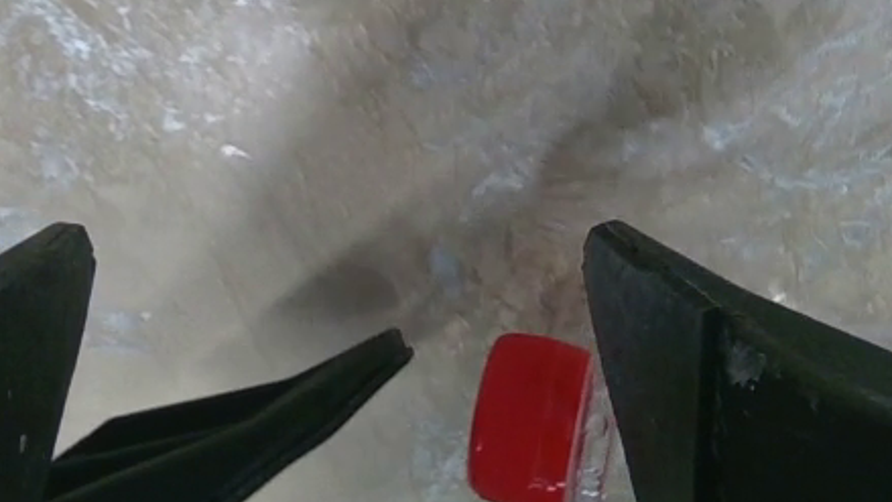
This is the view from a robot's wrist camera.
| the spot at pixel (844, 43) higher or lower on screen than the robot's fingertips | higher |
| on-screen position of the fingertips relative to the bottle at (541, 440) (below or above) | above |
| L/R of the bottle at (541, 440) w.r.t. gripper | right |
